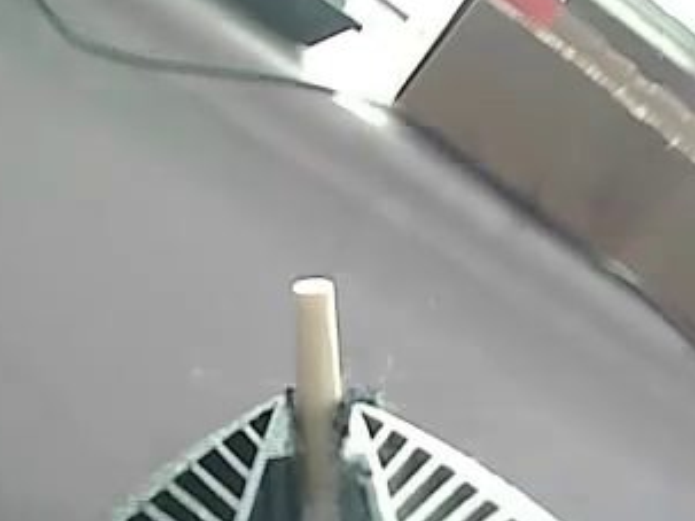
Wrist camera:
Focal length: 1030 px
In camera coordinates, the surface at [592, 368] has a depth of 436 mm.
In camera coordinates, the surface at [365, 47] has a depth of 423 mm.
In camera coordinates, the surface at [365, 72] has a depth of 391 mm.
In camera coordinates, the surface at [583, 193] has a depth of 380 mm.
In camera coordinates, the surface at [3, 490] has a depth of 470 mm.
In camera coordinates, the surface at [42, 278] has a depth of 422 mm.
